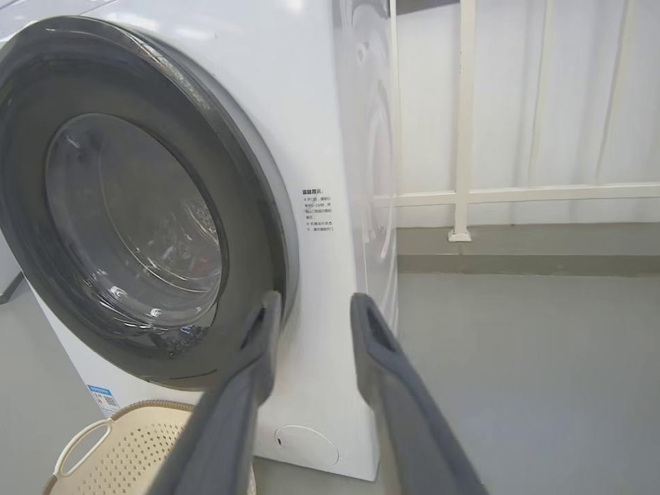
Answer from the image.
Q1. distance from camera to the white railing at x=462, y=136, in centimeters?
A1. The depth of the white railing at x=462, y=136 is 90.8 cm.

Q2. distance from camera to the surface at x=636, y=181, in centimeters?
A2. The depth of the surface at x=636, y=181 is 93.2 cm.

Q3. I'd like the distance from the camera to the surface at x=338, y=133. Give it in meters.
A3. The distance between the lens and the surface at x=338, y=133 is 0.308 m.

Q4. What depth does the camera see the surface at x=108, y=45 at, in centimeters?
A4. Relative to the camera, the surface at x=108, y=45 sits at a depth of 28.2 cm.

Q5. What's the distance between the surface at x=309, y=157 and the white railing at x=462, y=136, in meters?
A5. The white railing at x=462, y=136 lies at a distance from the surface at x=309, y=157 of about 0.720 m.

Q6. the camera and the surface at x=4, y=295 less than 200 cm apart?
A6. Yes.

